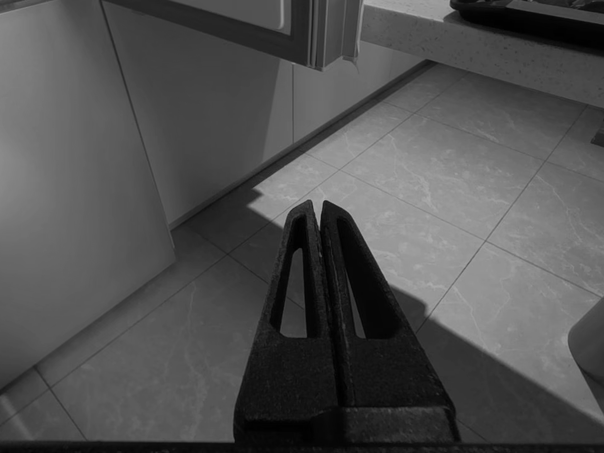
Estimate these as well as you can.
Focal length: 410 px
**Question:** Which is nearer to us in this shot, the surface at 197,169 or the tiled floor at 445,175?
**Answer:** The surface at 197,169

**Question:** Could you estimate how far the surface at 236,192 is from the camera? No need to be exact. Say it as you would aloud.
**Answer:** One hundred fifty-two centimetres

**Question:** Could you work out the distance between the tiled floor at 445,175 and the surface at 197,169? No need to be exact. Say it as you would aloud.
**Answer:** Ninety-five centimetres

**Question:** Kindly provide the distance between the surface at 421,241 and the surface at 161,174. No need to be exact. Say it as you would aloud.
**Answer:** Eighty-four centimetres

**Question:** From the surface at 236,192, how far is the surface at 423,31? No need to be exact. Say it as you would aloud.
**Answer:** One hundred fifteen centimetres

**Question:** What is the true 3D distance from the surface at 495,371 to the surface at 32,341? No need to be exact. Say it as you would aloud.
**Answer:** One hundred sixteen centimetres

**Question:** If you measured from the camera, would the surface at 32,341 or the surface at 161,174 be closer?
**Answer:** The surface at 32,341

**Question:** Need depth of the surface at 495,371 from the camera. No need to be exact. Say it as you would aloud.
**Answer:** One hundred five centimetres

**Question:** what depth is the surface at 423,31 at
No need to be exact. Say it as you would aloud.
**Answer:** Forty-four centimetres

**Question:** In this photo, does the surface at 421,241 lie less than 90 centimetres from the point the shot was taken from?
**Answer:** Nope

